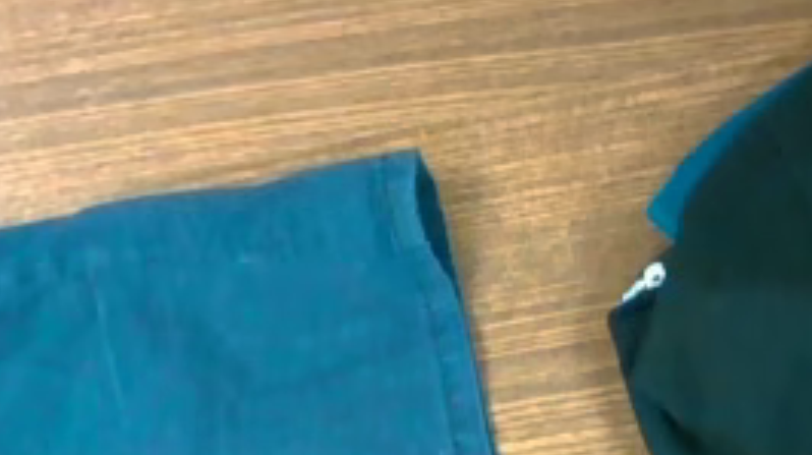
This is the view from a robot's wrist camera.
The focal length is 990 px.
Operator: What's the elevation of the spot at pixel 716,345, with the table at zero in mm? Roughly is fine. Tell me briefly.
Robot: Its height is 26 millimetres.
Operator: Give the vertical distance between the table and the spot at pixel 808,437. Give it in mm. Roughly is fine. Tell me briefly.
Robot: Its height is 21 millimetres.
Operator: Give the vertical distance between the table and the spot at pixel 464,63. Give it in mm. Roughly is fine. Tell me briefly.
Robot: It's 0 millimetres up.
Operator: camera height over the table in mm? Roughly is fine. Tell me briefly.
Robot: It's 316 millimetres up.
